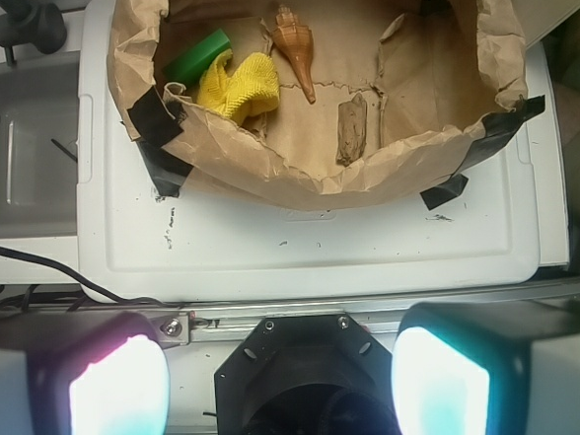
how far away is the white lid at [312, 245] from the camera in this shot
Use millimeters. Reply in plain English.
282 millimeters from the camera.
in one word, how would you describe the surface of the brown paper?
wrinkled
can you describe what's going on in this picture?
a robot's gripper, with glowing lights on both sides, is looking down at a white plastic surface. an open brown paper container is taped onto it with black tape, and inside are a yellow cloth, a green object, a spiral shell-like thing and a rough brown piece that looks like wood or bark. there's a grey basin off to the left.
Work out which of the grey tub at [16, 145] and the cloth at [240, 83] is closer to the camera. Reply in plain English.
The cloth sits closer.
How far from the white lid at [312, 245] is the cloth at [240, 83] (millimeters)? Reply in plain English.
~142 millimeters
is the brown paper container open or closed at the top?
it's open at the top, so you can see the things inside.
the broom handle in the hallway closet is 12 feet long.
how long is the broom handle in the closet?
12 feet long
